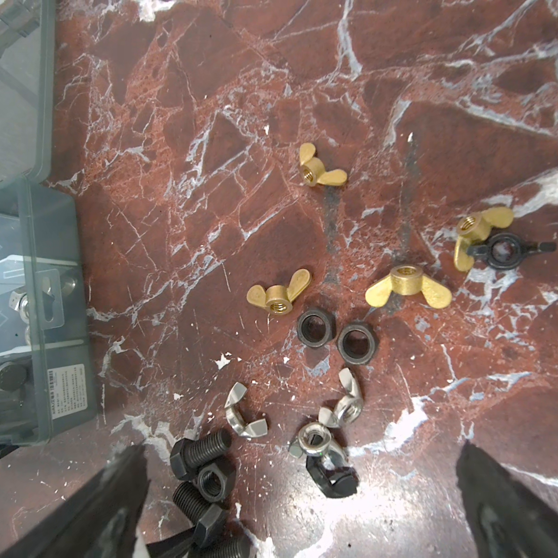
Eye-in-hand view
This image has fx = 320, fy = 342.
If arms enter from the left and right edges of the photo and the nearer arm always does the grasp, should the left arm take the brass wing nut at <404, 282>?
no
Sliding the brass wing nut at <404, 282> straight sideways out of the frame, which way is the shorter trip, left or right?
right
